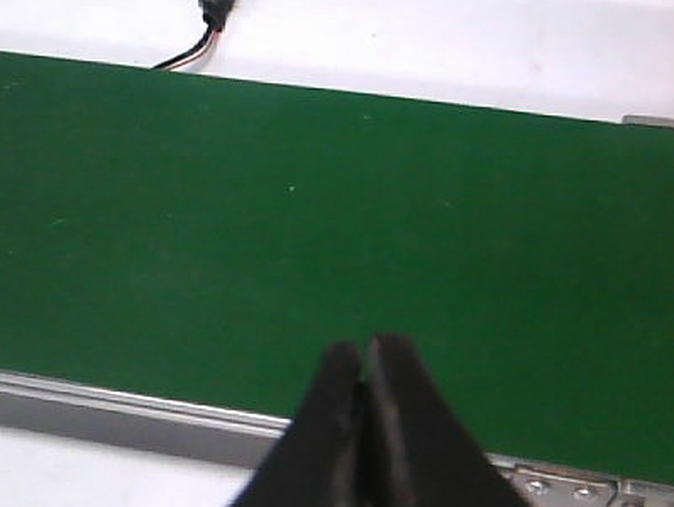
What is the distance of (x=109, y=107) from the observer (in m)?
0.368

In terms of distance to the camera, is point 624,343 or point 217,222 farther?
point 217,222

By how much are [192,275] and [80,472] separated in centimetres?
10.3

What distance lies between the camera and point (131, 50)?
47.9 cm

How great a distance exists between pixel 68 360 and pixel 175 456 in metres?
0.076

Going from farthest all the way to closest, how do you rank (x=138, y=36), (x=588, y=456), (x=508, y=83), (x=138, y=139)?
(x=138, y=36) > (x=508, y=83) > (x=138, y=139) > (x=588, y=456)

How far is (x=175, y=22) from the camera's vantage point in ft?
1.601

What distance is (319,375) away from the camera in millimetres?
102

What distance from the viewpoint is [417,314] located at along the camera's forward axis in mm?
311

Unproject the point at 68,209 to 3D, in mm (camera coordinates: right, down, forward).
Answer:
(-109, -18, 344)

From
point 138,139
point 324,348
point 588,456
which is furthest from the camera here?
point 138,139

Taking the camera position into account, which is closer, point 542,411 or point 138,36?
point 542,411

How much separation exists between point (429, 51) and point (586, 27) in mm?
92

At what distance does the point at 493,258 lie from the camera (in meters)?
0.320

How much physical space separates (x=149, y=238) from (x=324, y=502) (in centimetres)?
27.0

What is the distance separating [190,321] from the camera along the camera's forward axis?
12.45 inches

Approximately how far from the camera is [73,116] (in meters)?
0.368

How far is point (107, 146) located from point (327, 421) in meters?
0.292

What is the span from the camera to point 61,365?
31.1 cm

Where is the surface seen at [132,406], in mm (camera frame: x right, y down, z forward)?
(-73, 54, 308)

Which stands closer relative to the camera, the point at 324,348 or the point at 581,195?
the point at 324,348

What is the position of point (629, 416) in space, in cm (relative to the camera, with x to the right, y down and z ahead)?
(9.9, 5.5, 28.8)

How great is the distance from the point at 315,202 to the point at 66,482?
0.156 m
